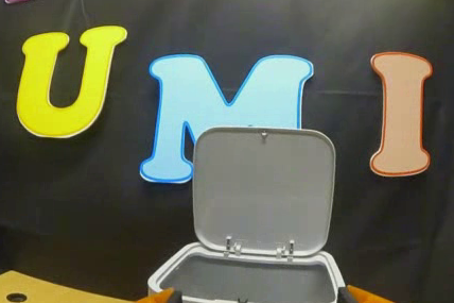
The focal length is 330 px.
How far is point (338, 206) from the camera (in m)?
0.694
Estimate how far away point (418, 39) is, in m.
0.698
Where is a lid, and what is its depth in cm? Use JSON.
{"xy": [263, 178], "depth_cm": 44.8}
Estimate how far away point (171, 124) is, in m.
0.673
